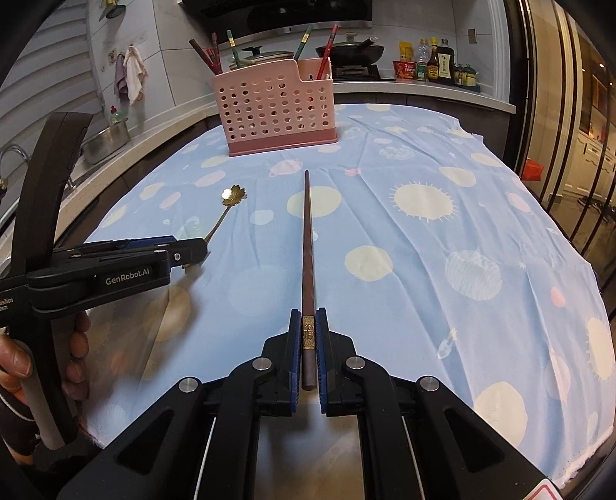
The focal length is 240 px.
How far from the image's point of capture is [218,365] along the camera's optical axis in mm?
120

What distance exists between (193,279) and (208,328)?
50 mm

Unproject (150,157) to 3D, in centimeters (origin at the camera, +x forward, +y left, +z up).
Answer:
(54.6, 47.1, 29.9)

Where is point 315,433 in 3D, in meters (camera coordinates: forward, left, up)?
(0.091, -0.003, -0.082)

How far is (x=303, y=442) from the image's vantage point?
0.289 ft

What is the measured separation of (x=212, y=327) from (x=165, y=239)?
3.90 inches

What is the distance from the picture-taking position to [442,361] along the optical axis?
106 mm

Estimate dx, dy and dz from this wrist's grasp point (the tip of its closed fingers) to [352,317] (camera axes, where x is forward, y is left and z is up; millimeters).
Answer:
(6, -24, 2)

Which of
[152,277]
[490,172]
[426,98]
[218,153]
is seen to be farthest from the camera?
[426,98]

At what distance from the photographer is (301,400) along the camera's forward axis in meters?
0.104

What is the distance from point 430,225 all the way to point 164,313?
222 mm

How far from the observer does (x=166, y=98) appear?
0.723 meters

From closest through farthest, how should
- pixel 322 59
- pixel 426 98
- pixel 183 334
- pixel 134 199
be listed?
pixel 183 334
pixel 322 59
pixel 134 199
pixel 426 98

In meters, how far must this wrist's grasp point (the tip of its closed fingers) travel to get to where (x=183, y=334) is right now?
0.086

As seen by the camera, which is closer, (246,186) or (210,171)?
(246,186)

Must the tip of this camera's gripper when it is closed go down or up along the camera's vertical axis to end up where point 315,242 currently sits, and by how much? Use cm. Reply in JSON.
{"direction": "up", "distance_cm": 4.9}

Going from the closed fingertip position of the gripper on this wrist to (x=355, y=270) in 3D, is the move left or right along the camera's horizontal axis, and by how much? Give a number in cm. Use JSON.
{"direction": "right", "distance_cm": 3.0}

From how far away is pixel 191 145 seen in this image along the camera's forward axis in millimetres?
494

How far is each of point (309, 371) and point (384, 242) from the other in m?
0.114

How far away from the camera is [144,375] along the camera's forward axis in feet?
0.377

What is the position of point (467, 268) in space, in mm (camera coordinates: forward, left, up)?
(146, -114, -7)

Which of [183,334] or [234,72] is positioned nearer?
[183,334]

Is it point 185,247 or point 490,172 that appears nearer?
point 185,247

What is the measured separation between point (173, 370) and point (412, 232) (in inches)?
7.84

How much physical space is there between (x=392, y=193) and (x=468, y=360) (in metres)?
0.170

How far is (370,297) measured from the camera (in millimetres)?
142

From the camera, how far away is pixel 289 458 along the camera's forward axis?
0.270 ft
